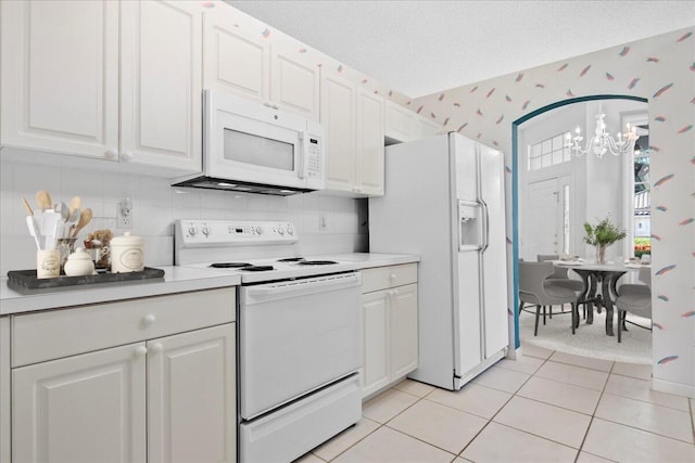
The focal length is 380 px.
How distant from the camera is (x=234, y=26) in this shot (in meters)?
2.00

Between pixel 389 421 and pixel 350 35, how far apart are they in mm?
2582

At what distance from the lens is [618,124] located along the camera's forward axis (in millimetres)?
5383

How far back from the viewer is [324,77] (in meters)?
2.50

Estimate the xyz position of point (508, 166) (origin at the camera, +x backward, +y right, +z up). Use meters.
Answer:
(-3.33, 1.41, 0.57)

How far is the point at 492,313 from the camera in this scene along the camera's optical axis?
9.87 ft

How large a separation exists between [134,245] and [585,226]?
498 cm

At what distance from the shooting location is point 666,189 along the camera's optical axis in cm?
257

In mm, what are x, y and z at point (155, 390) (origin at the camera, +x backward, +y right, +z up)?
(-1352, -680, -567)

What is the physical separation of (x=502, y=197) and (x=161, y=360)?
2.84 meters

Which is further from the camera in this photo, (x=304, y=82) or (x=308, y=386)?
(x=304, y=82)

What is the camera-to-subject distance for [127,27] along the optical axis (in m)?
1.60

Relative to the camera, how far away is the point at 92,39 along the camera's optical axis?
1511 millimetres

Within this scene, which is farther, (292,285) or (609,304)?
(609,304)

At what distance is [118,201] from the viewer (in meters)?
1.90

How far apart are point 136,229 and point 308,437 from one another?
1354mm

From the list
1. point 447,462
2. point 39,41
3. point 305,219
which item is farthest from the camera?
point 305,219

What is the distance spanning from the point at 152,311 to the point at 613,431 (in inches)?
94.2

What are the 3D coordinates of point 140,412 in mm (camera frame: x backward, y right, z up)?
(-1311, -712, -624)

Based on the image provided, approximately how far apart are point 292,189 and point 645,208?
17.8 ft

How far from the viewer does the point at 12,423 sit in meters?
1.07

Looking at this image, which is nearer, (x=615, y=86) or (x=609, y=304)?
(x=615, y=86)

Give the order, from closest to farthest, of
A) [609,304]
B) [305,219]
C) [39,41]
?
[39,41] < [305,219] < [609,304]
